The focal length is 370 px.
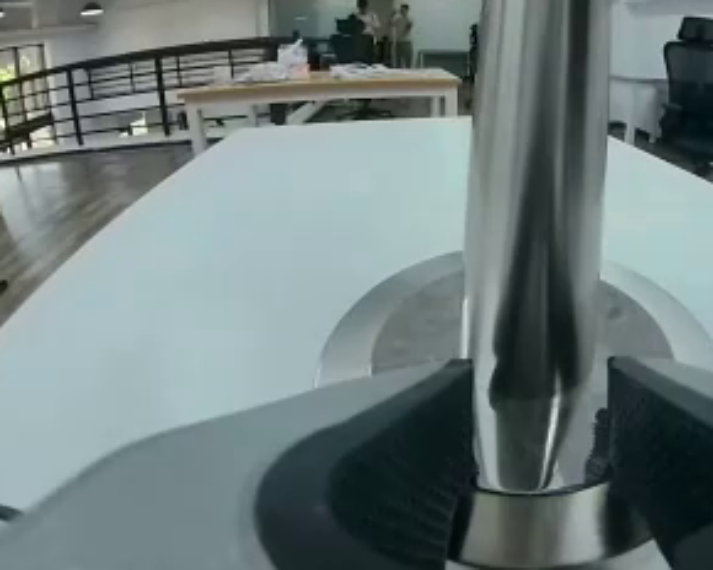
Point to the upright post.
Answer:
(534, 55)

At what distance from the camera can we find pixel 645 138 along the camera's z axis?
277.4cm

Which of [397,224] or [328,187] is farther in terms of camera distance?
[328,187]

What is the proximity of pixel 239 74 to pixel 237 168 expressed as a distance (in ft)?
4.600

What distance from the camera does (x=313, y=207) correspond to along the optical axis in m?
0.343

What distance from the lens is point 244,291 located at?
25.1 cm

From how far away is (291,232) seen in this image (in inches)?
12.17

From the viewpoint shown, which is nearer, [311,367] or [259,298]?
[311,367]

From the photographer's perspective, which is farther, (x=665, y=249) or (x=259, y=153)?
(x=259, y=153)

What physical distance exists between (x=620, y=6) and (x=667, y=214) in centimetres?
415.4

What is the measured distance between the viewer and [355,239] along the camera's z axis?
0.285m

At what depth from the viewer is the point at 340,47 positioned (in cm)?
342.9

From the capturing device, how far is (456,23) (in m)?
4.021

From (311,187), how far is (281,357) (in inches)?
8.92

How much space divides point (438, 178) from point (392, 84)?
127.5cm

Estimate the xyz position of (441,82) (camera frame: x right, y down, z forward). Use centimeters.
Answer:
(30.2, -83.9, 138.7)

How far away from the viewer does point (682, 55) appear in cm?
128.7

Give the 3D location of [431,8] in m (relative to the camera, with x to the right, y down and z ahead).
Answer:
(0.685, -3.555, 3.988)
